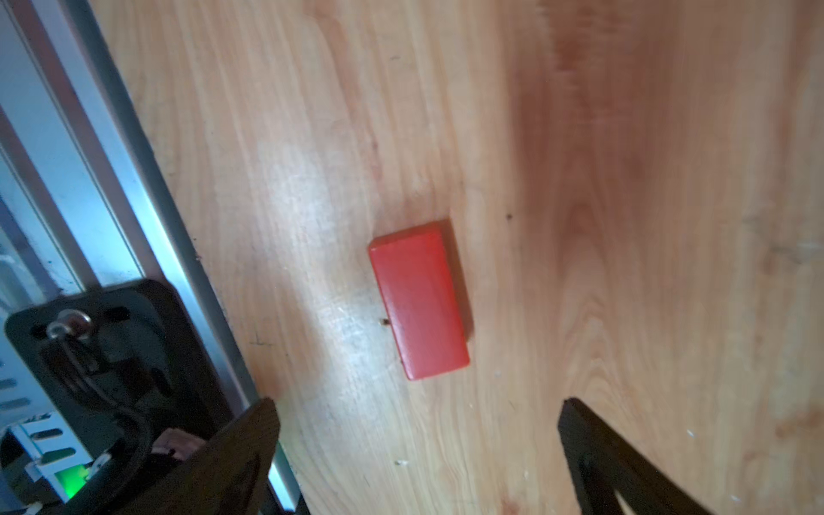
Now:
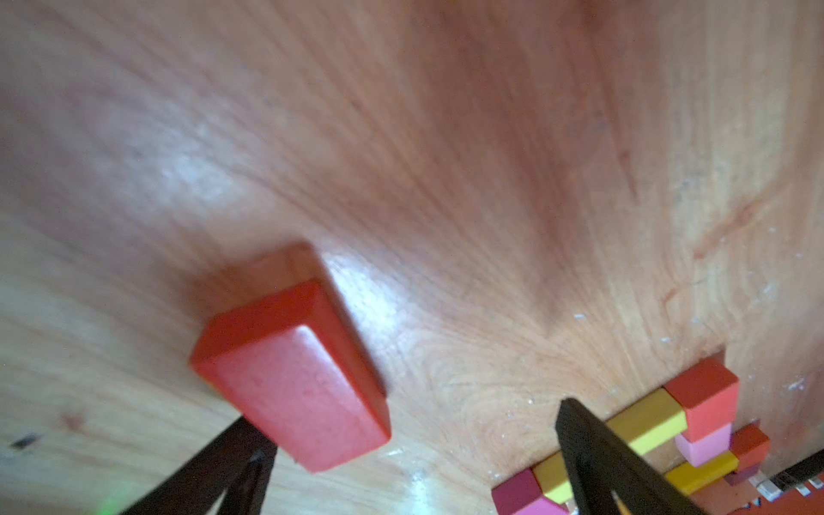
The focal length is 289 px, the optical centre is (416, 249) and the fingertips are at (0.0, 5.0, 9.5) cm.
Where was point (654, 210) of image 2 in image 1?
[761, 380]
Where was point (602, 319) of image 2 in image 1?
[703, 446]
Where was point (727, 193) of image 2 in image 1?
[808, 397]
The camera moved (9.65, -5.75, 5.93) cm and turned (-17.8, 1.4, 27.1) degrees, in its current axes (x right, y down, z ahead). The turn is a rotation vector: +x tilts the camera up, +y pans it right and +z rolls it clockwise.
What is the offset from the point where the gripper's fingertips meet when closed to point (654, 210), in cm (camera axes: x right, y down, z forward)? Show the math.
Same point in image 1: (761, 380)
Lens distortion: small
With the camera's turn undone = (761, 380) rotated by (17.8, -1.4, -27.1) degrees = (744, 124)
Shift in x = 744 - 654 = 90 px
Pixels from centre = 744 - 416 = 328 px
Depth = (focal length · move right - pixels from centre · move ahead) / shift = (289 · 9.65 - 328 · 5.93) / 90 = (2788.85 - 1945.04) / 90 = 843.81 / 90 = 9.4 cm
Right of the camera = (x - centre x) · depth / focal length = (654 - 416) · 9.4 / 289 = 7.7 cm
Down from the camera = (y - centre y) · depth / focal length = (210 - 249) · 9.4 / 289 = -1.3 cm
Offset = (right, down, depth) - fingertips = (7.7, -1.3, 9.4) - (0.0, 5.0, 9.5) = (7.7, -6.3, -0.1) cm
Is that point where the fingertips would close? no
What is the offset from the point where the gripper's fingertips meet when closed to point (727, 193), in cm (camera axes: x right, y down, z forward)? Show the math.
Same point in image 1: (808, 397)
Lens distortion: small, but non-square pixels can throw off triangulation
Estimated depth ≈ 9.7 cm
Right of the camera = (x - centre x) · depth / focal length = (727 - 416) · 9.7 / 289 = 10.4 cm
Down from the camera = (y - centre y) · depth / focal length = (193 - 249) · 9.7 / 289 = -1.9 cm
Offset = (right, down, depth) - fingertips = (10.4, -1.9, 9.7) - (0.0, 5.0, 9.5) = (10.4, -6.9, 0.2) cm
Is that point where the fingertips would close? no
